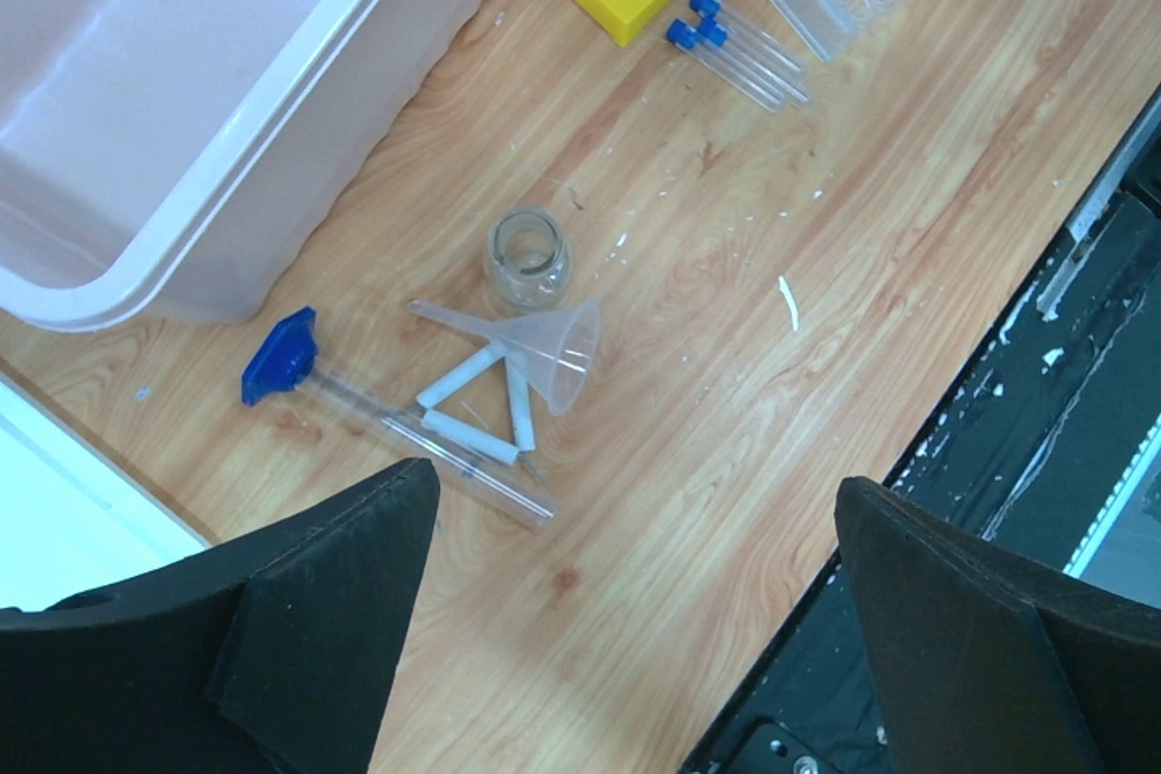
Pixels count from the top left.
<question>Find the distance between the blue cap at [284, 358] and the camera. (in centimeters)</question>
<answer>The camera is 33.9 centimeters from the blue cap at [284, 358].</answer>
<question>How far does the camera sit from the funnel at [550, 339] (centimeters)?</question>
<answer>36.7 centimeters from the camera.</answer>
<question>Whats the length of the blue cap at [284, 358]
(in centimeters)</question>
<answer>About 5.6 centimeters, I think.</answer>
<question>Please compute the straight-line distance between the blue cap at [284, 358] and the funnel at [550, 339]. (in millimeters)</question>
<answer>I'd say 131 millimeters.</answer>
